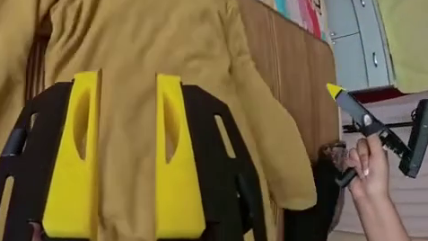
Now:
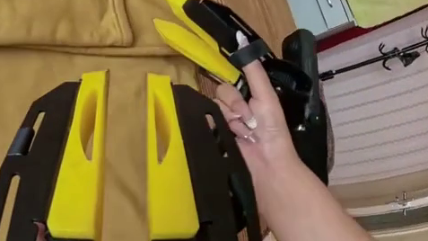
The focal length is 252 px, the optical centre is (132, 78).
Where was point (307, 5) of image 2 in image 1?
[353, 60]
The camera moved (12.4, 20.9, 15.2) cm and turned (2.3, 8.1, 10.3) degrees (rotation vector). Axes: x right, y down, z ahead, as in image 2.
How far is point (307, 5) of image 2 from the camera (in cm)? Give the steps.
Same point in image 1: (353, 60)
Lens distortion: too large to triangulate
Depth by eye: about 180.4 cm
